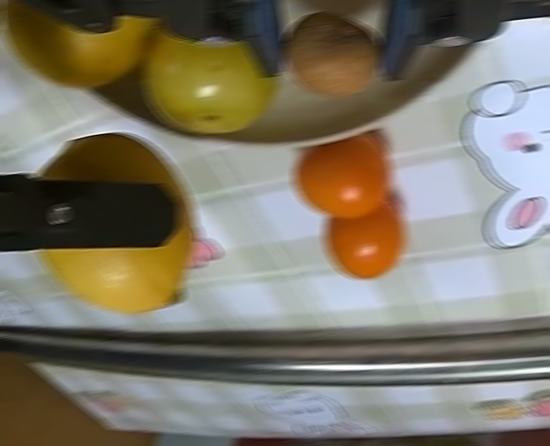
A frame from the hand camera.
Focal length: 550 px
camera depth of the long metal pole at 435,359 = 0.283 meters
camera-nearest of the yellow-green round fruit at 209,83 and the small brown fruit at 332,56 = The small brown fruit
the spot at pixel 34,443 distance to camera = 0.564 meters
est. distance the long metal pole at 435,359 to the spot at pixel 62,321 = 0.298 meters
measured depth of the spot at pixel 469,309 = 0.273 meters
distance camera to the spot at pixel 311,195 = 0.209 meters
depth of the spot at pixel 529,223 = 0.221 meters
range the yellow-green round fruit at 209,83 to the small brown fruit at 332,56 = 0.042 meters
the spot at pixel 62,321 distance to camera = 0.427 meters
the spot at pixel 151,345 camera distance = 0.383 meters
